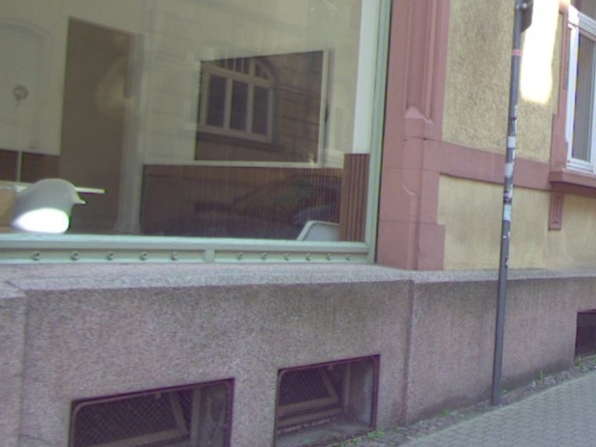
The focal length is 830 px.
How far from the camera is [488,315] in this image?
5.64 m

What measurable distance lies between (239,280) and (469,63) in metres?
2.45

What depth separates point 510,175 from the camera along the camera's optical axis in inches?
236

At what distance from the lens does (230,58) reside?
27.3 ft

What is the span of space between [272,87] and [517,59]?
2.94 metres

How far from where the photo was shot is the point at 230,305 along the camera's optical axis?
157 inches

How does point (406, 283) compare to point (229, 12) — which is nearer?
point (406, 283)

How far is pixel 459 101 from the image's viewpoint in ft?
18.1

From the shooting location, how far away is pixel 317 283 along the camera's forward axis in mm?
4417

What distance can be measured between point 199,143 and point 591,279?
13.2 feet

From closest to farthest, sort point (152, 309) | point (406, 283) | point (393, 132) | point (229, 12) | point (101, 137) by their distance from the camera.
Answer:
point (152, 309) < point (406, 283) < point (393, 132) < point (229, 12) < point (101, 137)

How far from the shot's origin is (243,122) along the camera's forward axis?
8.10 metres

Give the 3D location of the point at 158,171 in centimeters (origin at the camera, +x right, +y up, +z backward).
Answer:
(-140, 52, -909)

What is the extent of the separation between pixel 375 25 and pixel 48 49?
13.7 feet

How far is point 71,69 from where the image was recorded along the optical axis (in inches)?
421

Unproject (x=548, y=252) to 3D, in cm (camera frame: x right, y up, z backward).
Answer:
(202, -23, -651)

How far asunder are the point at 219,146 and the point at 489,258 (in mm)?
3378

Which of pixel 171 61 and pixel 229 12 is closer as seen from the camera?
pixel 229 12

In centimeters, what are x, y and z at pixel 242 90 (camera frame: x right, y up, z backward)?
(-49, 122, -816)

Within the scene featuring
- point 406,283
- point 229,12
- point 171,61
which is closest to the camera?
point 406,283

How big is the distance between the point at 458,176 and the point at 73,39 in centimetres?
659

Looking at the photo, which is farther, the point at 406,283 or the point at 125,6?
the point at 125,6

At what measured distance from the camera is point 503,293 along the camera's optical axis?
18.3 feet
